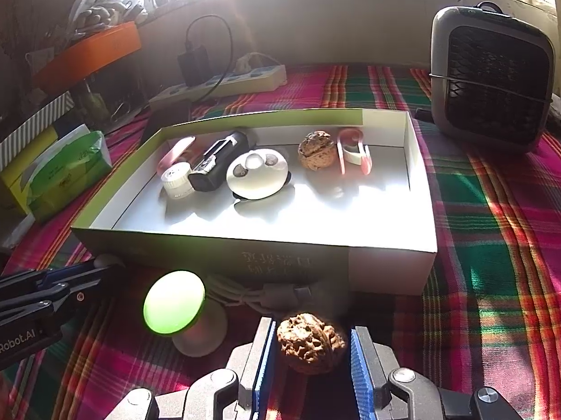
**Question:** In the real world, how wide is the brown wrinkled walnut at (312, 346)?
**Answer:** About 2.9 centimeters

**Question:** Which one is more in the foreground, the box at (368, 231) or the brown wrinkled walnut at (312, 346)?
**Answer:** The brown wrinkled walnut

